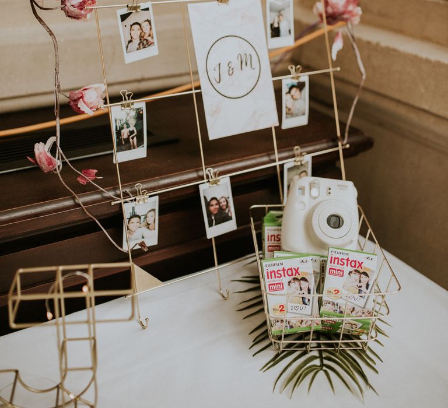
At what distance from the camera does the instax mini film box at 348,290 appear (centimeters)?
About 99.8cm from the camera.
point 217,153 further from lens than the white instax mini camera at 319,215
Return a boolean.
True
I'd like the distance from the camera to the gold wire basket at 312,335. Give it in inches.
It's roughly 40.2in from the lens.
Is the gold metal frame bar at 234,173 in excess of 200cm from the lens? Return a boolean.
False
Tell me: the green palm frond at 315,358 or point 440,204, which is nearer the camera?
The green palm frond at 315,358, I think.
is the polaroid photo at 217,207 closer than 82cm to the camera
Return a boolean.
False
